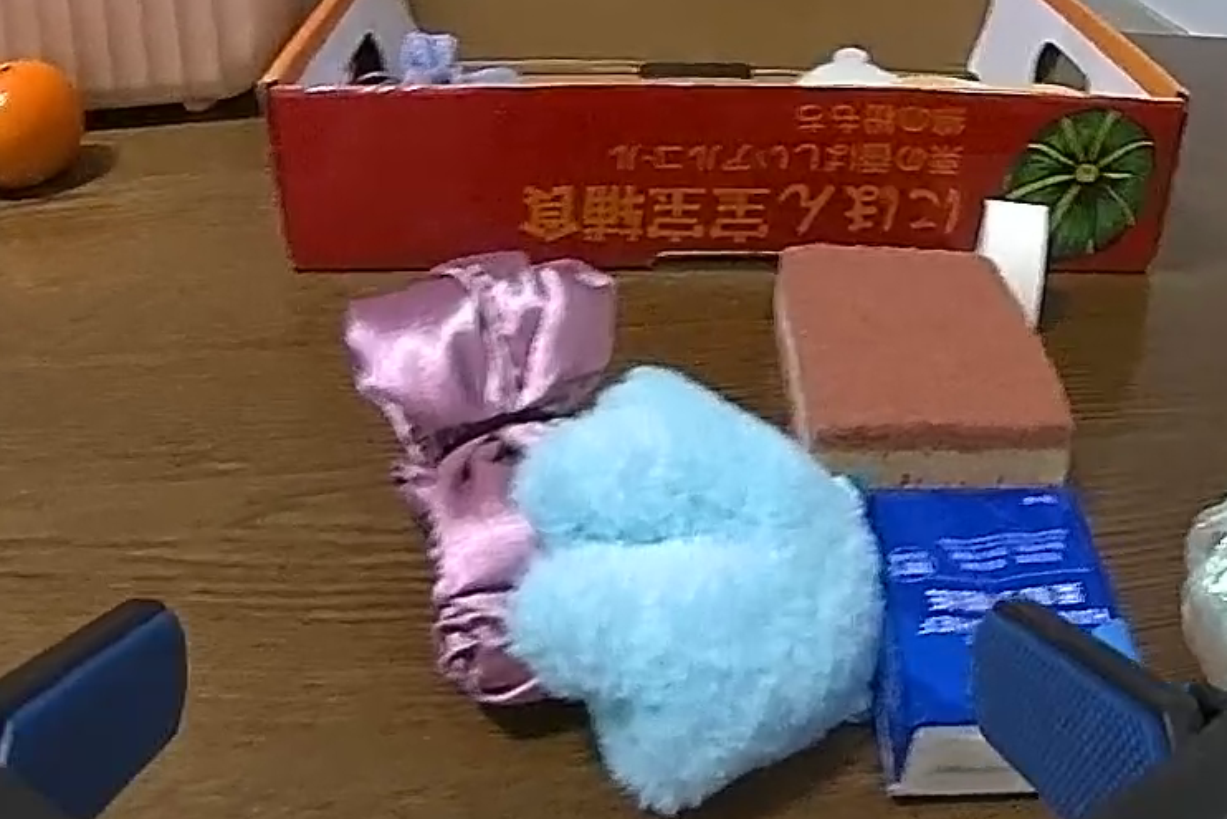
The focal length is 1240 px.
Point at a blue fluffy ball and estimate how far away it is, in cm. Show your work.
Position in the image: (687, 573)
Edges: (563, 420), (820, 740)
Apparent size = √((820 − 563)² + (740 − 420)²) = 410 px
True size ≈ 8.2 cm
Depth = focal length × true size / apparent size = 1240 × 8.2 / 410 = 24.8 cm
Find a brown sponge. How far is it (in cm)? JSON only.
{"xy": [920, 374], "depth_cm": 31.6}
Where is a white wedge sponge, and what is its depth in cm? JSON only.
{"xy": [1014, 250], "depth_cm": 39.0}
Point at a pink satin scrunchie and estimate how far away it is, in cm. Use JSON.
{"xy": [482, 358], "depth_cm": 27.8}
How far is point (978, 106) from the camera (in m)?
0.401
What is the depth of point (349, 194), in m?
0.421
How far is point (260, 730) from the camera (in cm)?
25.2
